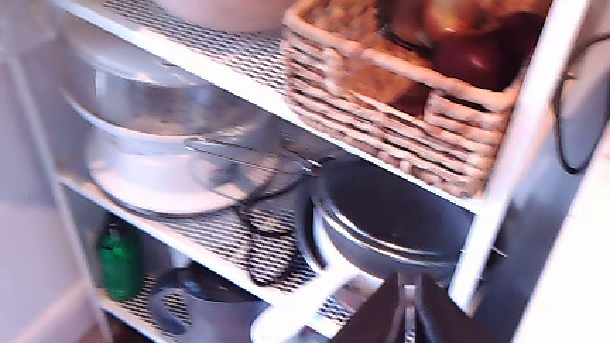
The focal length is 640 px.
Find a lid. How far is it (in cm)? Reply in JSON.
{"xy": [102, 50], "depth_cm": 70.7}
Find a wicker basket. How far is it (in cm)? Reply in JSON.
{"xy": [348, 71], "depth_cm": 51.2}
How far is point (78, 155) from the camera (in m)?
0.953
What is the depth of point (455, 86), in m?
0.466
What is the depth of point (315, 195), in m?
0.749
